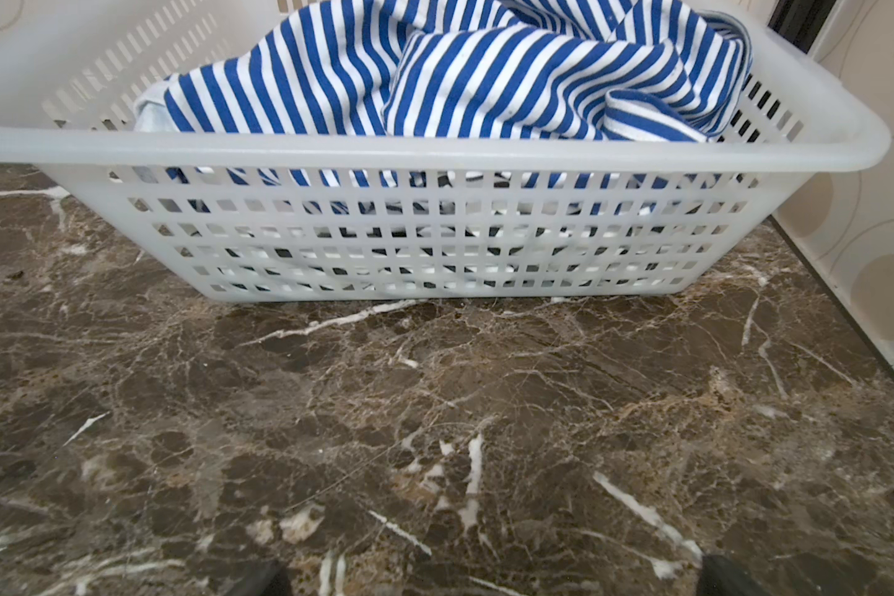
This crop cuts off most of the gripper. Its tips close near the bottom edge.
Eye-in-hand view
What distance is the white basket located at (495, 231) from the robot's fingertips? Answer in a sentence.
Distance from the claw tips to the white basket is estimated at 133 millimetres.

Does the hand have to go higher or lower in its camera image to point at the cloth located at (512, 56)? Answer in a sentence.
In the camera picture, the vertical way to aim at the cloth located at (512, 56) is up.

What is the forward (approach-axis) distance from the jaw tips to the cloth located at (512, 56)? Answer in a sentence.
Moving straight along its axis, the tool tip reaches the level of the cloth located at (512, 56) after 141 millimetres.

